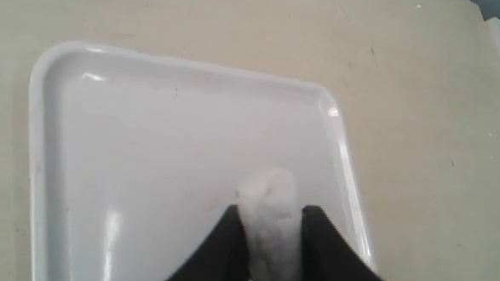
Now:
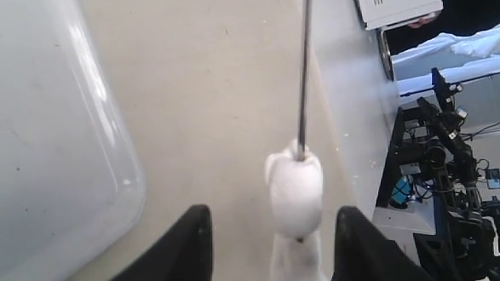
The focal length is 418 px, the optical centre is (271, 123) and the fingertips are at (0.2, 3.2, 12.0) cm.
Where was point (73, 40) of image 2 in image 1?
[341, 158]
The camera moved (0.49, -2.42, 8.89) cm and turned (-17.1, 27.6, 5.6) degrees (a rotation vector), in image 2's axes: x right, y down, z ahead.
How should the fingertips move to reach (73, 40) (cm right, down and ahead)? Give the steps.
In image 1: (341, 158)
Lens distortion: small
Corrected for the turn = (341, 158) rotated by (17.1, -27.6, -5.6) degrees = (129, 31)
Parallax in x = 129 - 73 = 56 px
Pixels from centre = 129 - 271 = -142 px
Depth = (focal length · move right - pixels from centre · move ahead) / parallax = (418 · 0.49 - (-142) · 8.89) / 56 = (204.82 - (-1262.38)) / 56 = 1467.2 / 56 = 26.2 cm
Right of the camera ≈ -12.2 cm
Down from the camera ≈ -5.1 cm
From the fingertips = (right, down, depth) - fingertips = (-12.2, -5.1, 26.2) - (0.2, 3.2, 12.0) = (-12.4, -8.3, 14.2) cm
If I closed now, would that point be between the fingertips? no
